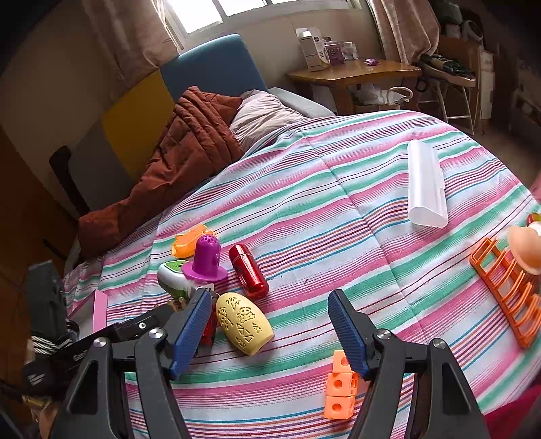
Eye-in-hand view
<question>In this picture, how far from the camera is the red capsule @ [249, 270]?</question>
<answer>approximately 0.220 meters</answer>
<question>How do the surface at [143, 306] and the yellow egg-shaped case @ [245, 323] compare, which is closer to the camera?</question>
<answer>the yellow egg-shaped case @ [245, 323]</answer>
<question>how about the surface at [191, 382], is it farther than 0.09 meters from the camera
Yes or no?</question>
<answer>yes</answer>
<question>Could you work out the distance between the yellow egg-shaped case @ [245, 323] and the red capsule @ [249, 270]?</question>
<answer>approximately 0.059 meters</answer>
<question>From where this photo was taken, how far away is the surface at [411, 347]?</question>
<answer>approximately 0.065 meters</answer>
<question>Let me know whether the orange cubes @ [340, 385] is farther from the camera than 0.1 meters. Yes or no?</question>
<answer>yes</answer>
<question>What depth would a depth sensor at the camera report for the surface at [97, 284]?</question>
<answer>approximately 0.365 meters</answer>
